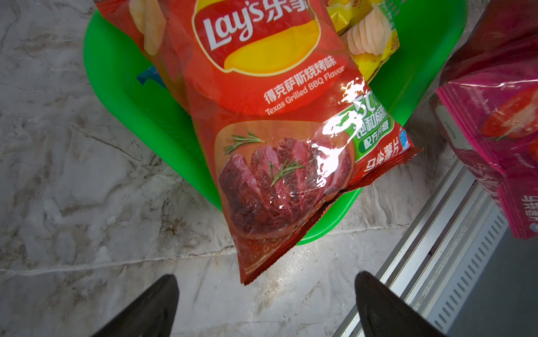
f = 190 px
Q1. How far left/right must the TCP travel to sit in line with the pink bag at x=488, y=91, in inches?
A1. Right: 7.0 in.

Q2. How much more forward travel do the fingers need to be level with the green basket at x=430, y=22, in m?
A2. 0.235 m.

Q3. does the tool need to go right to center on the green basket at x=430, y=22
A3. Yes.

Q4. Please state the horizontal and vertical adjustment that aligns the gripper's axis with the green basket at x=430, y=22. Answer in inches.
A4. Right: 8.3 in, then up: 5.5 in.

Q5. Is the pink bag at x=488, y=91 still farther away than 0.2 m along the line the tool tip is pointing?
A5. No.

